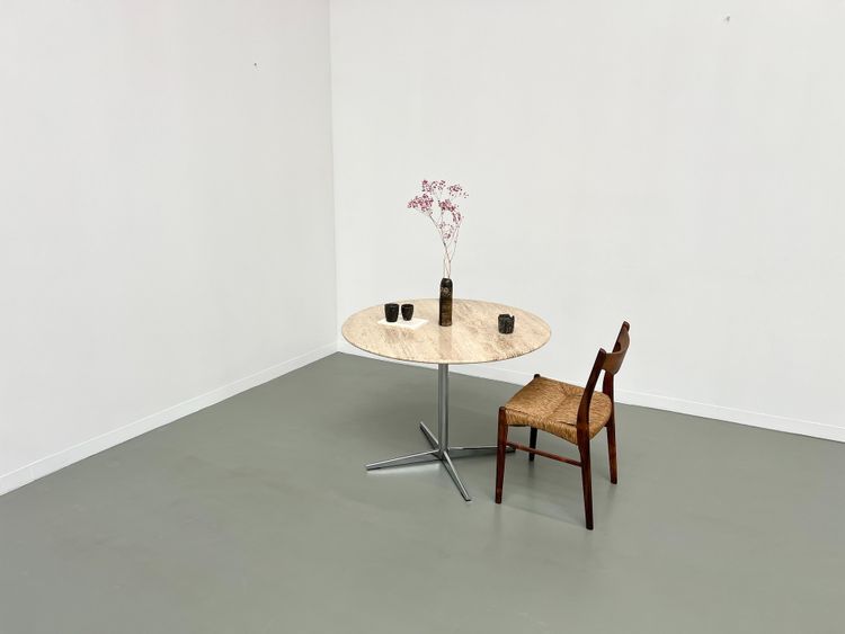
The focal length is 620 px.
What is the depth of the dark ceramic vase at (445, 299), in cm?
310.5
